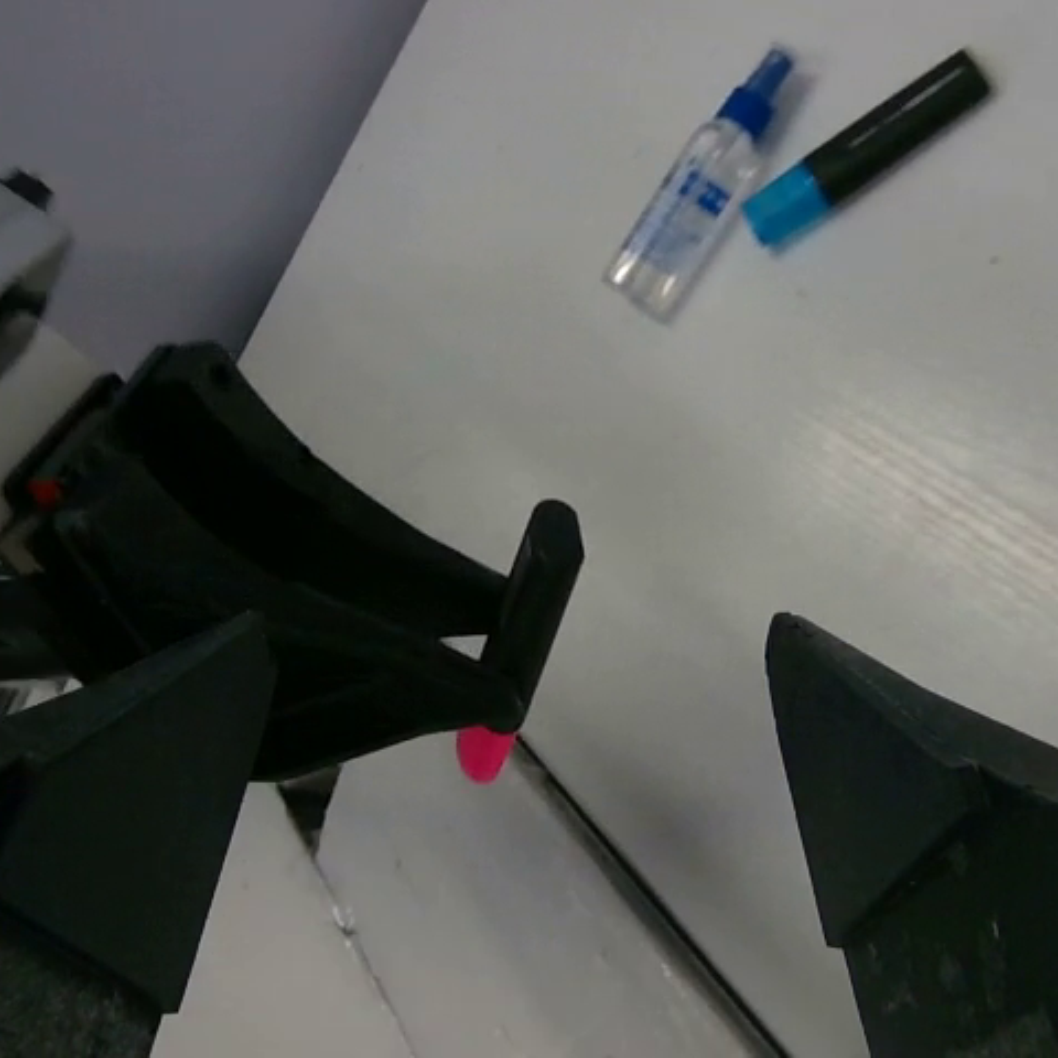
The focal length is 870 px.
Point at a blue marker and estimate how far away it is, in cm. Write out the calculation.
Pixel: (843, 166)
Edge pixels: (848, 125), (882, 172)
Size in pixels = sqrt((882 - 848)**2 + (172 - 125)**2) = 58 px
True size ~ 2.5 cm
Depth = focal length * true size / size in pixels = 870 * 2.5 / 58 = 37.5 cm
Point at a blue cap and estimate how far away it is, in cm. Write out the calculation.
Pixel: (748, 109)
Edge pixels: (739, 124), (782, 49)
Size in pixels = sqrt((782 - 739)**2 + (124 - 49)**2) = 86 px
True size ~ 3.8 cm
Depth = focal length * true size / size in pixels = 870 * 3.8 / 86 = 38.4 cm
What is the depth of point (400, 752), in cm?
46.6
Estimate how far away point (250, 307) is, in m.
0.73
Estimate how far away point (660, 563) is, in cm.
39.0
